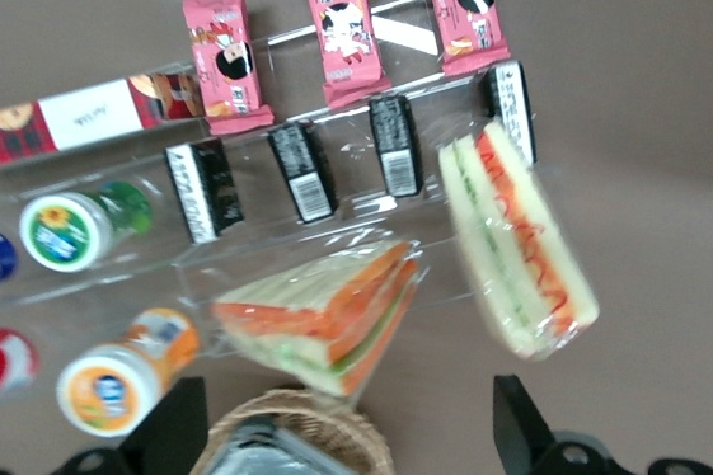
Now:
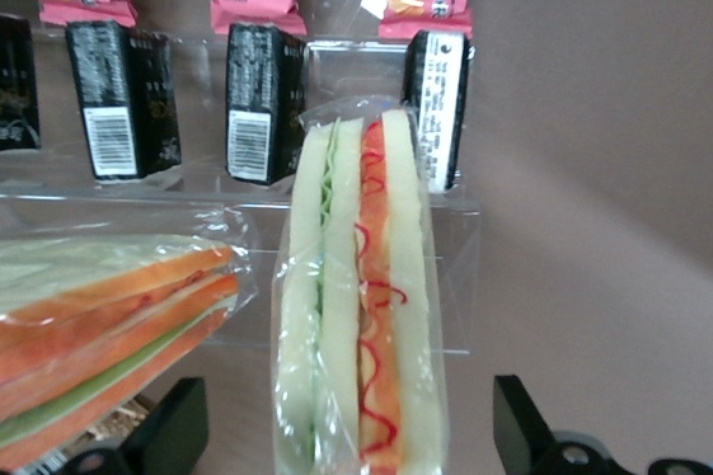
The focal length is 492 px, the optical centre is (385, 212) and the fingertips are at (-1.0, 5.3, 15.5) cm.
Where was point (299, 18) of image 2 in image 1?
[386, 79]
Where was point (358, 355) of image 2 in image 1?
[528, 267]
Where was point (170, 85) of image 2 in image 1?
[325, 151]
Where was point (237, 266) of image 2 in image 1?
[413, 252]
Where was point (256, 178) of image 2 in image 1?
[408, 193]
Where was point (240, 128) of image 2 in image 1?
[391, 164]
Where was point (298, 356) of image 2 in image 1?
[494, 276]
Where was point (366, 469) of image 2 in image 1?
[557, 319]
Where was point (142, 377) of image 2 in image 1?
[391, 330]
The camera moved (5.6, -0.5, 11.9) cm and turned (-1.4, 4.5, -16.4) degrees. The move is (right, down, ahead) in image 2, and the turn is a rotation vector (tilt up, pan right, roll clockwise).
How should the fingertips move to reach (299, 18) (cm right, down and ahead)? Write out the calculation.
In image 1: (386, 79)
Lens distortion: small
Corrected for the turn = (386, 79) rotated by (1.4, -4.5, 16.4) degrees = (387, 66)
Shift in x = 387 − 299 = 88 px
Pixels from centre = 387 − 385 = 2 px
Depth = (focal length × move right − pixels from centre × move ahead) ÷ shift = (492 × 5.6 − 2 × 11.9) ÷ 88 = (2755.2 − 23.8) ÷ 88 = 2731.4 ÷ 88 = 31.0 cm
Right of the camera ≈ -5.5 cm
Down from the camera ≈ -12.4 cm
Offset = (right, down, depth) − fingertips = (-5.5, -12.4, 31.0) − (-1.0, 5.3, 15.5) = (-4.5, -17.7, 15.5) cm
Is that point where the fingertips would close? no
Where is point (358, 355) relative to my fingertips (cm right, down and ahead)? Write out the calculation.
In image 1: (528, 267)
Lens distortion: small
Corrected for the turn = (528, 267) rotated by (1.4, -4.5, 16.4) degrees = (468, 286)
Shift in x = 468 − 358 = 110 px
Pixels from centre = 468 − 385 = 83 px
Depth = (focal length × move right − pixels from centre × move ahead) ÷ shift = (492 × 5.6 − 83 × 11.9) ÷ 110 = (2755.2 − 987.7) ÷ 110 = 1767.5 ÷ 110 = 16.1 cm
Right of the camera = (x − centre x) × depth ÷ focal length = (358 − 385) × 16.1 ÷ 492 = -0.9 cm
Down from the camera = (y − centre y) × depth ÷ focal length = (355 − 212) × 16.1 ÷ 492 = 4.7 cm
Offset = (right, down, depth) − fingertips = (-0.9, 4.7, 16.1) − (-1.0, 5.3, 15.5) = (0.1, -0.6, 0.6) cm
Is that point where the fingertips would close? maybe
